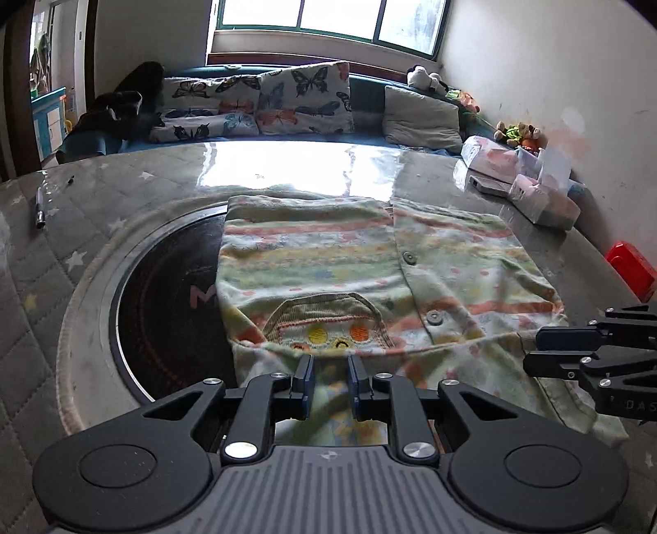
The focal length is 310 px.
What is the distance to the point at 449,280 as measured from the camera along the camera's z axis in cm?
25.9

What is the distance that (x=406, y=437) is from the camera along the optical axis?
66mm

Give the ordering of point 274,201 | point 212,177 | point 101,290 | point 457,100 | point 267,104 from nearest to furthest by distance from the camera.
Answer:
point 101,290 < point 274,201 < point 212,177 < point 267,104 < point 457,100

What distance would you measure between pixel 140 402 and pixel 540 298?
35.2cm

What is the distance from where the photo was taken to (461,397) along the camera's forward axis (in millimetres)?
88

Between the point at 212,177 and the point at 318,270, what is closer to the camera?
the point at 318,270

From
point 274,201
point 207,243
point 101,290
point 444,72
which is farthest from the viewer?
point 444,72

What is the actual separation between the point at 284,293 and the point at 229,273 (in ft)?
0.155

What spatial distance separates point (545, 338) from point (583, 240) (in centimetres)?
44.3

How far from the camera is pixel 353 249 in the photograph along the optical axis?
27.7 cm

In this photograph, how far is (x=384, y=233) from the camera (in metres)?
0.300

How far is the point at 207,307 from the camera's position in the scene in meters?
0.206

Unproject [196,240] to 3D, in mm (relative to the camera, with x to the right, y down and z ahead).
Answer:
(-120, -45, 254)

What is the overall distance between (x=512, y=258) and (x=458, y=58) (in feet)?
9.362

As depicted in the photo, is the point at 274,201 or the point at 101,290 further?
the point at 274,201

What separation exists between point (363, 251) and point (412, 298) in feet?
0.220

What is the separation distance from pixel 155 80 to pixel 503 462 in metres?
1.954

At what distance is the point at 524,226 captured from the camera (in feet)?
1.325

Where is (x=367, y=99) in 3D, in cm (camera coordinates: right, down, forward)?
(24.3, -125.5, 171.9)

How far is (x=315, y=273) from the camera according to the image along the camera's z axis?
0.245 metres

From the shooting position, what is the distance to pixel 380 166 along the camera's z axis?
1.465 ft

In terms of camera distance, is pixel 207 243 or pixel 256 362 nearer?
pixel 256 362

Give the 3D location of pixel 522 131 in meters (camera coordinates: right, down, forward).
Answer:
(1.298, -1.071, 1.551)
